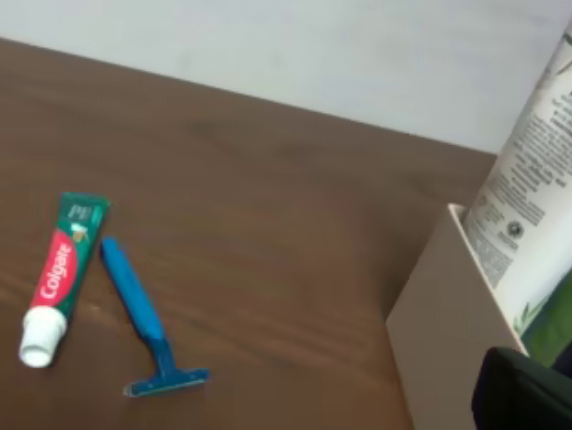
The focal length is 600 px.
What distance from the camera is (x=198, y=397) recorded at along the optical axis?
0.981ft

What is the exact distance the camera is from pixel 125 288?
32.3 cm

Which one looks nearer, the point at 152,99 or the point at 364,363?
the point at 364,363

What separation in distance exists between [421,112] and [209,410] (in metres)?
0.43

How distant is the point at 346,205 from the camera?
49.1 cm

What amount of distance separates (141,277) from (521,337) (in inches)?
8.18

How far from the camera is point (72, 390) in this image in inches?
10.92

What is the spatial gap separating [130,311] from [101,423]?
6.1cm

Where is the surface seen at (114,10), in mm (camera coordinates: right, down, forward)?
(-171, -204, 560)

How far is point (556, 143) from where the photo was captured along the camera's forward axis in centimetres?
28.1

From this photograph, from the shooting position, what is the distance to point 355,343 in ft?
1.20

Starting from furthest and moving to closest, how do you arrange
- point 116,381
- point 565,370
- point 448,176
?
1. point 448,176
2. point 565,370
3. point 116,381

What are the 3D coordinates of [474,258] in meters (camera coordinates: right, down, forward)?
(0.085, 0.020, 0.297)

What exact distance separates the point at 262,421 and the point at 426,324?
0.10 m

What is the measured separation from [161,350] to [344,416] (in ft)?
0.33

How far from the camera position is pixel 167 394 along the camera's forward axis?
11.60 inches

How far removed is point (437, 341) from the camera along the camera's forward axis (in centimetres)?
31.8

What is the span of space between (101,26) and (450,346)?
0.45 meters

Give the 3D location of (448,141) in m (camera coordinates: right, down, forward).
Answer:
(0.164, -0.077, 0.649)

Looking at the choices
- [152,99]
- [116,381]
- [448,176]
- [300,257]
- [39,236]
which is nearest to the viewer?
[116,381]

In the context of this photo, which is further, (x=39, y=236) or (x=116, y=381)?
(x=39, y=236)

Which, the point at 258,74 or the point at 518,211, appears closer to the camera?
the point at 518,211

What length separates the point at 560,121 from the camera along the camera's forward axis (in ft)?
0.92
